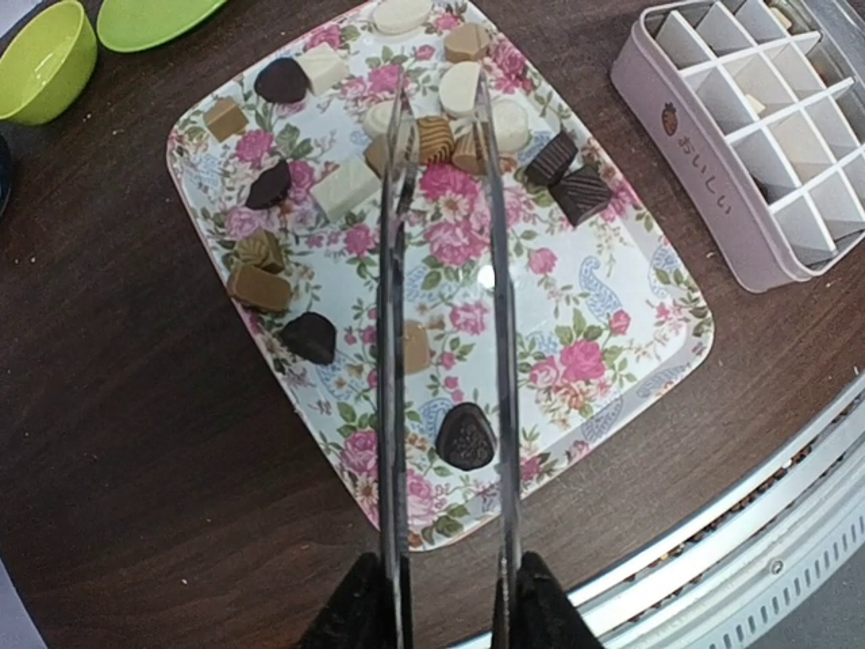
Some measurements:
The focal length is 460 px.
From the camera's view, does the white chocolate at (326,68) sit to the right or to the left of the floral tray at (614,318)?
a. left b. right
a. left
Versus the ribbed tan chocolate at (437,135), is the floral tray at (614,318) further right or further left in the image?
a. left b. right
b. right
If the camera-carrying gripper advances 0.31 m, do the fingertips stop short of the point even with the ribbed tan chocolate at (437,135)?
a. Yes b. No
b. No
The ribbed tan chocolate at (437,135) remains still. In the picture, must the floral tray at (614,318) travel down or up to get to it?
a. down b. up
b. up
To place the floral tray at (614,318) at the white chocolate at (326,68), would a person move it down or up in the picture?
a. up b. down
a. up
